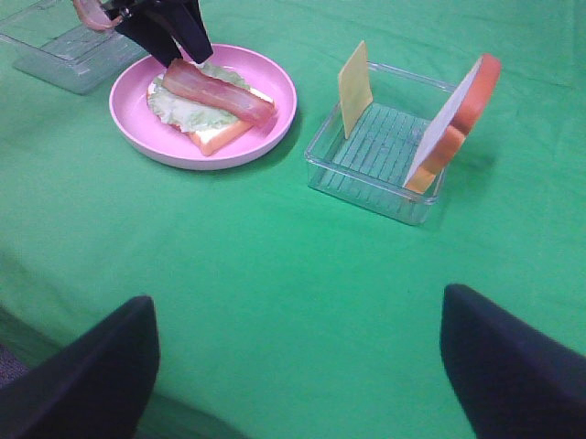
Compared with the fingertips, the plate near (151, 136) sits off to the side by 5.7 in to the left.
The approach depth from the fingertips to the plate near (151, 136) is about 15.4 in.
